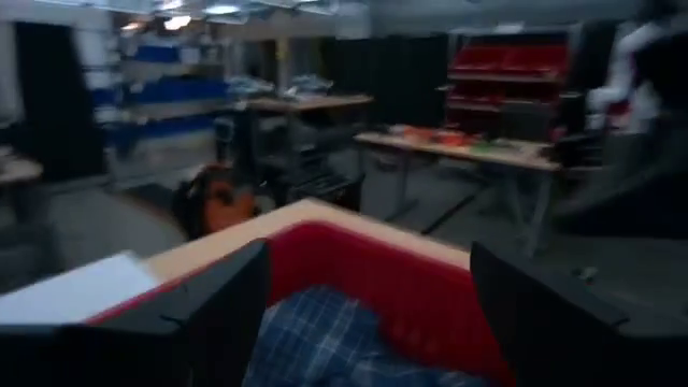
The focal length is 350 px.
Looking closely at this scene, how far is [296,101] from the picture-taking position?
3.393 m

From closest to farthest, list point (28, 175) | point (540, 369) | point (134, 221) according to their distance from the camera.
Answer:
point (540, 369), point (28, 175), point (134, 221)

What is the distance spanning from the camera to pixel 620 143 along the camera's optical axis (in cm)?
20.6

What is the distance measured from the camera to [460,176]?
13.932 feet

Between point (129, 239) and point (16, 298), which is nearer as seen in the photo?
point (16, 298)

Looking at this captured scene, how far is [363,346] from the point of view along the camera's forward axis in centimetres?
53.6

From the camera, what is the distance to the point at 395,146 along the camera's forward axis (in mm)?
2727

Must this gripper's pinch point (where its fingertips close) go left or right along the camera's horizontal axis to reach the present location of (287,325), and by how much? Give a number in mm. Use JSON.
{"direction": "left", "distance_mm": 98}

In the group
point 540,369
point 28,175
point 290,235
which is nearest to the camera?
point 540,369

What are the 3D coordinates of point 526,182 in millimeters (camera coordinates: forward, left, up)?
(2848, -1479, 120)

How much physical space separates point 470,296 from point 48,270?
2314 mm

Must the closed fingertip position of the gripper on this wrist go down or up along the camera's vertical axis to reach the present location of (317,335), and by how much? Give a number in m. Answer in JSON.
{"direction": "down", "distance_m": 0.190}

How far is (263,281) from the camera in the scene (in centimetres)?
9.6

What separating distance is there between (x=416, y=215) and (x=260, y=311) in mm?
3259

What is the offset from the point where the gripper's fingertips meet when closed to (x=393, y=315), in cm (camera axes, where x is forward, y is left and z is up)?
(44.9, -6.6, -17.2)

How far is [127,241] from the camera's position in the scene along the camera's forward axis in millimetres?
2593

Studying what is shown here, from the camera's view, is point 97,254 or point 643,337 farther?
point 97,254

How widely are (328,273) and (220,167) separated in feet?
7.274

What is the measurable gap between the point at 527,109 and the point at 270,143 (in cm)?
243.0

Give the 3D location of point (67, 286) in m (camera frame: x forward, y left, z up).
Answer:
(0.695, 0.564, -0.181)

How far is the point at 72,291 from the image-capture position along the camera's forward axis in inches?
26.64

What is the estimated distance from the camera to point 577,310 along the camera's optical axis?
2.58 inches

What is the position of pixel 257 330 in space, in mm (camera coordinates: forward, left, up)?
(93, 24, -36)

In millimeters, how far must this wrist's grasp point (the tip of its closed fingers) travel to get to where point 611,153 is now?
183

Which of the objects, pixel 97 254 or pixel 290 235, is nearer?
pixel 290 235

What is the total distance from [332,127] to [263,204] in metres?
1.205

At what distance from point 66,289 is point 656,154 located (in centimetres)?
90.3
